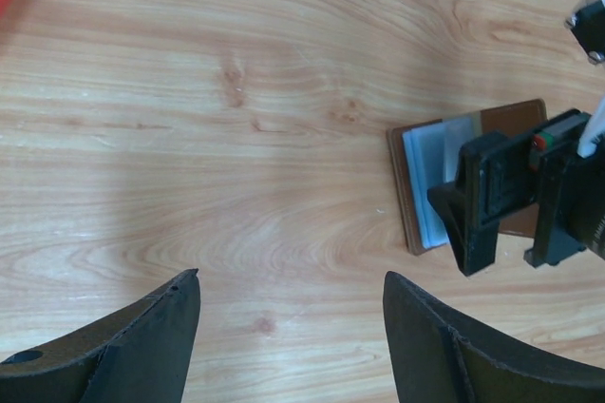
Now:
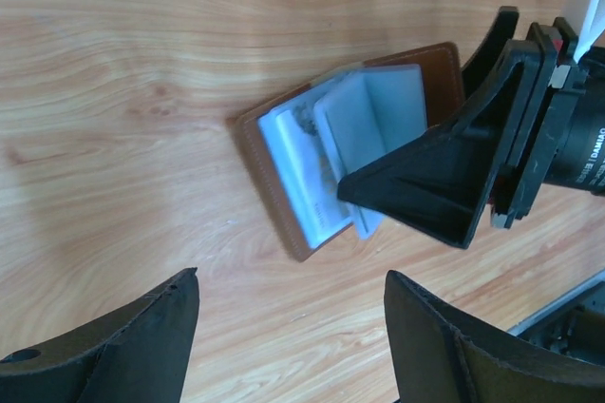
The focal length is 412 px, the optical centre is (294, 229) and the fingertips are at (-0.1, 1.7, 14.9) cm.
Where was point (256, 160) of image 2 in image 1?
[396, 167]
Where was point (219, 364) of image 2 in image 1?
[349, 325]
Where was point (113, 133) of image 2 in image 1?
[316, 125]
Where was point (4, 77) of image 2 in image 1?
[266, 75]
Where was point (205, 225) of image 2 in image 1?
[360, 208]
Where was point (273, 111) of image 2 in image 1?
[412, 133]
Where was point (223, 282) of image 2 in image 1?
[364, 257]
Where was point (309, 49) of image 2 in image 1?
[451, 96]
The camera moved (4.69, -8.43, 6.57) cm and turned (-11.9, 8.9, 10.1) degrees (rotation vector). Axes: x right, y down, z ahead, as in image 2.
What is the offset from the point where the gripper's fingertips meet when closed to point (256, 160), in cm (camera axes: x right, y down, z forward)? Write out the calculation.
Match in image 1: (396, 167)
Lens distortion: small
Without the rotation = (396, 167) rotated by (11.9, -8.9, -10.1) degrees = (314, 66)
Parallax in y = 66 - 160 = -94 px
Pixels from centre = 66 - 229 = -163 px
Depth = (focal length * move down - pixels from centre * move ahead) / parallax = (412 * (-8.43) - (-163) * 6.57) / (-94) = (-3473.16 - (-1070.91)) / (-94) = -2402.25 / (-94) = 25.6 cm
Right of the camera = (x - centre x) * depth / focal length = (256 - 294) * 25.6 / 412 = -2.4 cm
Down from the camera = (y - centre y) * depth / focal length = (160 - 229) * 25.6 / 412 = -4.3 cm
From the fingertips = (right, down, depth) - fingertips = (-2.4, -4.3, 25.6) - (-0.1, 1.7, 14.9) = (-2.3, -6.0, 10.7) cm
Would closing now pinch that exact spot? no
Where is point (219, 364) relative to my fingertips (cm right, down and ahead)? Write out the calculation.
Match in image 1: (349, 325)
Lens distortion: small
Without the rotation = (349, 325) rotated by (11.9, -8.9, -10.1) degrees = (292, 232)
Parallax in y = 232 - 364 = -132 px
Pixels from centre = 232 - 229 = 3 px
Depth = (focal length * move down - pixels from centre * move ahead) / parallax = (412 * (-8.43) - 3 * 6.57) / (-132) = (-3473.16 - 19.71) / (-132) = -3492.87 / (-132) = 26.5 cm
Right of the camera = (x - centre x) * depth / focal length = (219 - 294) * 26.5 / 412 = -4.8 cm
Down from the camera = (y - centre y) * depth / focal length = (364 - 229) * 26.5 / 412 = 8.7 cm
From the fingertips = (right, down, depth) - fingertips = (-4.8, 8.7, 26.5) - (-0.1, 1.7, 14.9) = (-4.7, 7.0, 11.6) cm
Would closing now pinch that exact spot? no
